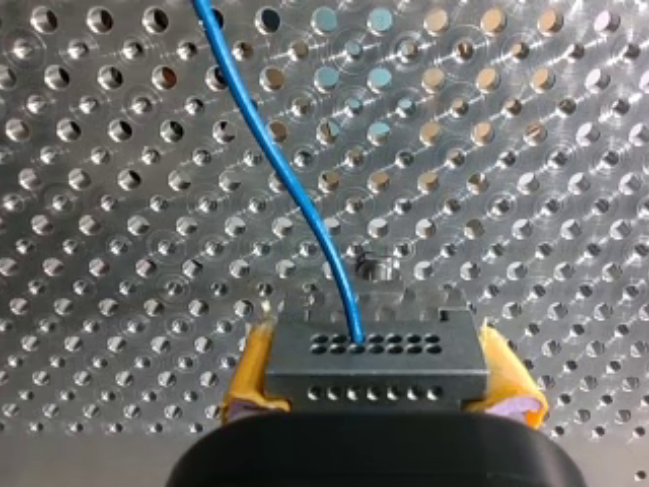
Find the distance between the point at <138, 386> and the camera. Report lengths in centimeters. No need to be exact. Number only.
30

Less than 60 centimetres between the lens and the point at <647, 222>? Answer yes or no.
yes

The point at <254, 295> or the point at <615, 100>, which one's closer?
point at <615, 100>

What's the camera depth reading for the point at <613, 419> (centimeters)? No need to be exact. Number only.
29

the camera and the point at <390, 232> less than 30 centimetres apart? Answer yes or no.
yes

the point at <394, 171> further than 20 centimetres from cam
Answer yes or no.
yes

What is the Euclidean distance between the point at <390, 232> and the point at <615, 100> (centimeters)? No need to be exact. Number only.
10

